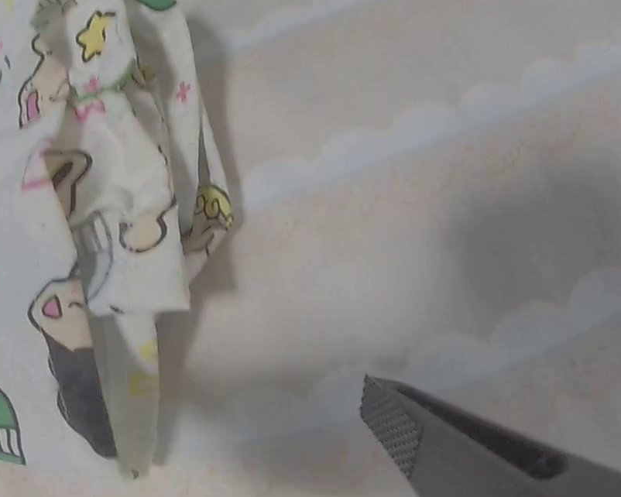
Need depth of pixel (242, 25) from the camera. Report lengths in centimeters. -> 17 cm
Need depth of pixel (259, 244) from the camera. Report lengths in centimeters. -> 14 cm
Need depth of pixel (61, 53) from the camera. Report lengths in centimeters. -> 12 cm
Need depth of pixel (298, 305) from the camera. Report lengths in centimeters. -> 13 cm
Need depth of pixel (493, 137) from the camera. Report lengths in centimeters. -> 15 cm
